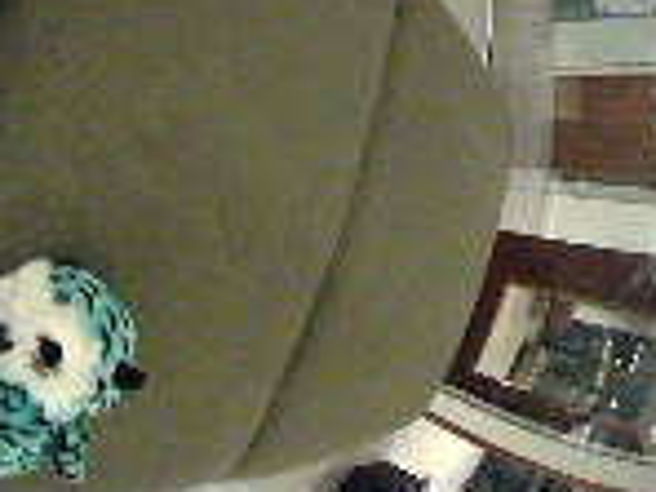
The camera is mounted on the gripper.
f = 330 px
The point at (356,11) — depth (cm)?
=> 29.8 centimetres
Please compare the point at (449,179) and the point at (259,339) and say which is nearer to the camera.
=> the point at (259,339)
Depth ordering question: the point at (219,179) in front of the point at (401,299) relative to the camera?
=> yes
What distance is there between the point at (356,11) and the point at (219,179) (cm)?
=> 23.5 centimetres
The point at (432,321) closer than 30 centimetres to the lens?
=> no
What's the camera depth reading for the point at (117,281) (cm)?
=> 20.4 centimetres
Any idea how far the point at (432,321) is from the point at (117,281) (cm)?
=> 54.1 centimetres
